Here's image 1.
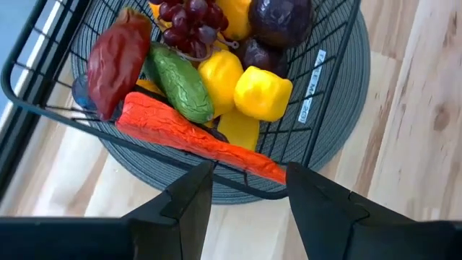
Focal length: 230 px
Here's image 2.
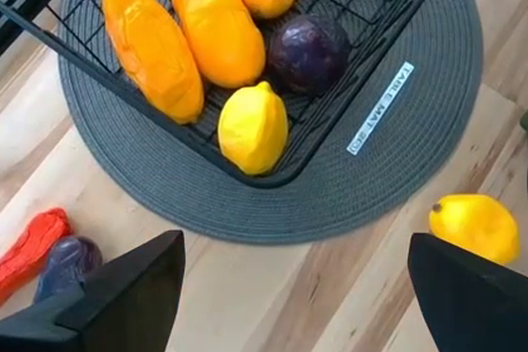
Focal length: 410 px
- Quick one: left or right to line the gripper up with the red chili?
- left
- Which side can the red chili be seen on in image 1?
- left
